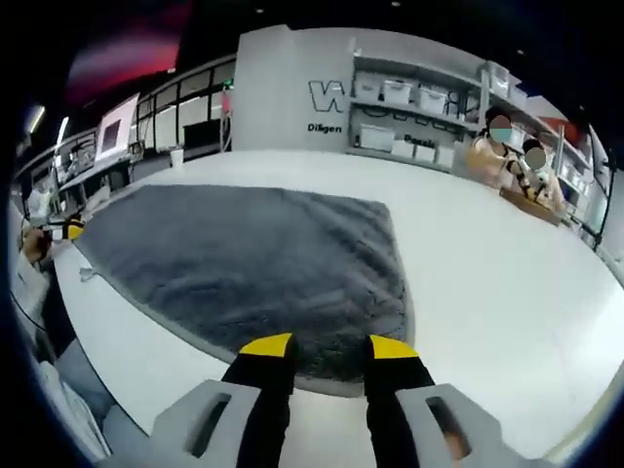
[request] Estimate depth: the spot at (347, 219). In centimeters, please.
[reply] 28.1 centimeters
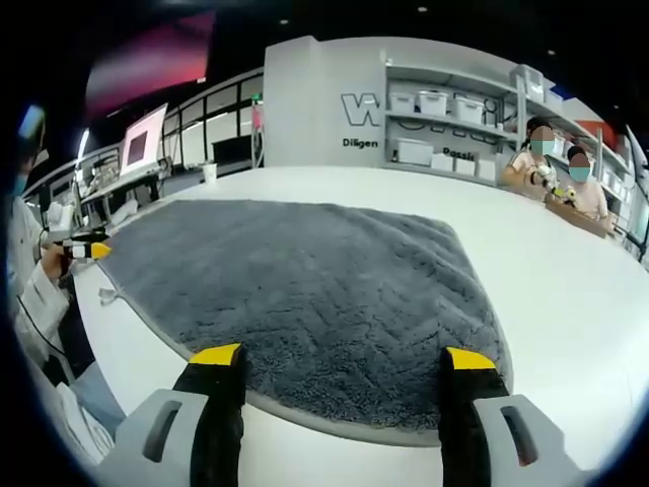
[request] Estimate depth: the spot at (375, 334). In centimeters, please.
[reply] 13.0 centimeters
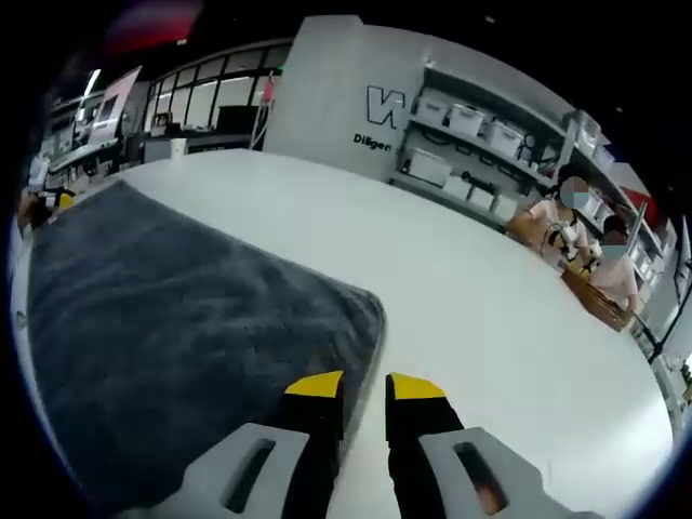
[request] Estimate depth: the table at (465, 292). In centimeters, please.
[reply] 31.4 centimeters
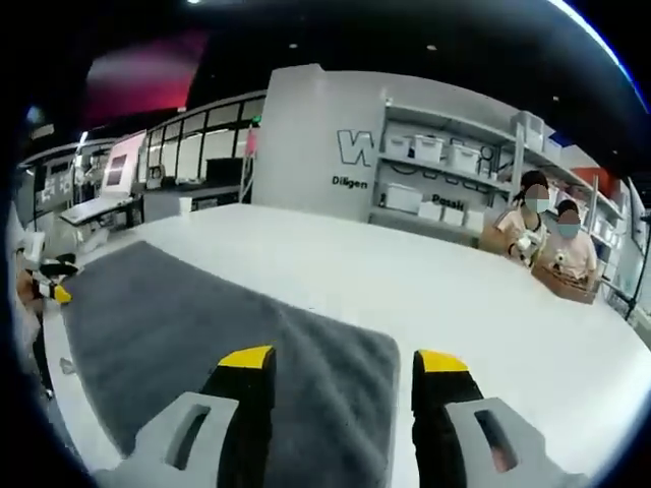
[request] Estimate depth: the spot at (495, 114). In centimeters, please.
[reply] 181.7 centimeters
